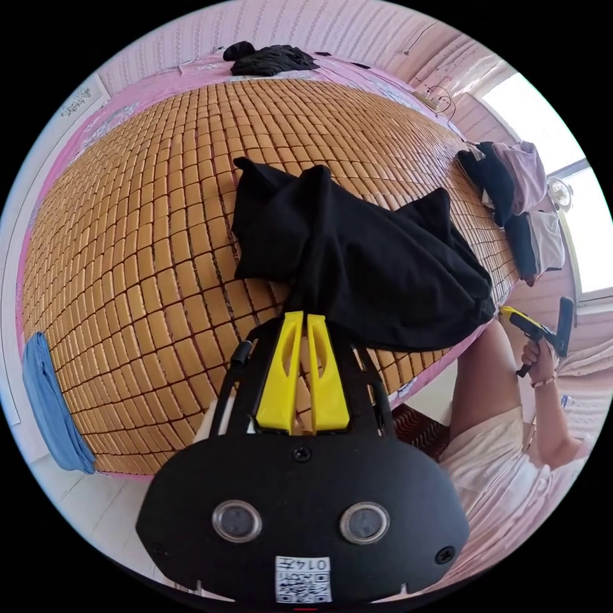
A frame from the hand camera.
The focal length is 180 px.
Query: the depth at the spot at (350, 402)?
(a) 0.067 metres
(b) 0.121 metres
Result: a
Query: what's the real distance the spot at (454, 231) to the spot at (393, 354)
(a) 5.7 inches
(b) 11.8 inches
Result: b
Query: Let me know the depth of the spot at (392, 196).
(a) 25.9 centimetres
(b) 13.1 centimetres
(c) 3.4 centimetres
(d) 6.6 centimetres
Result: a
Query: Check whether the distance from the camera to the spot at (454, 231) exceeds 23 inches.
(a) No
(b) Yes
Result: a
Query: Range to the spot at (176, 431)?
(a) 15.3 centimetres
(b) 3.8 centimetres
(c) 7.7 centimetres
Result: a
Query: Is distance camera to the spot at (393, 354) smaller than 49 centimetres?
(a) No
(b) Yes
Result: b
